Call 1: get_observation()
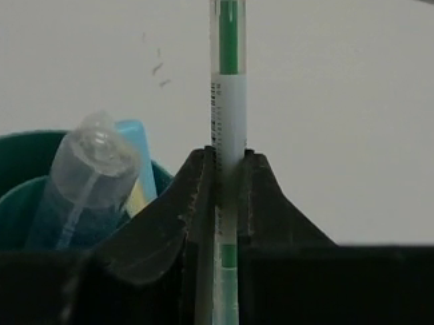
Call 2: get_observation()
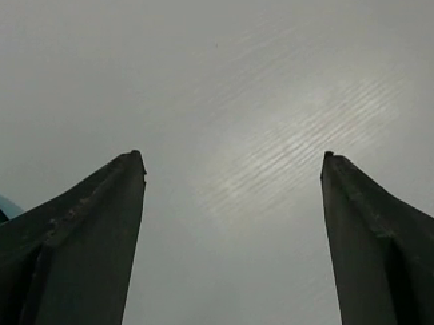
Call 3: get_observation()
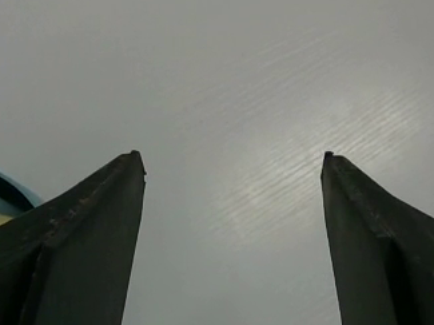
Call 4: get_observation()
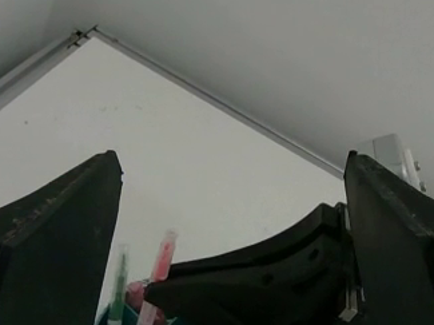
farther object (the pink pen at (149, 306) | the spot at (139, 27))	spot at (139, 27)
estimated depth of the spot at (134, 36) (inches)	33
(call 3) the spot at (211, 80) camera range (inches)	16
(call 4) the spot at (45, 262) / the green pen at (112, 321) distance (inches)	12
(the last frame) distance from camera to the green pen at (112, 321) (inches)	15
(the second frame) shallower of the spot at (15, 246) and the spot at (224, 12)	spot at (15, 246)
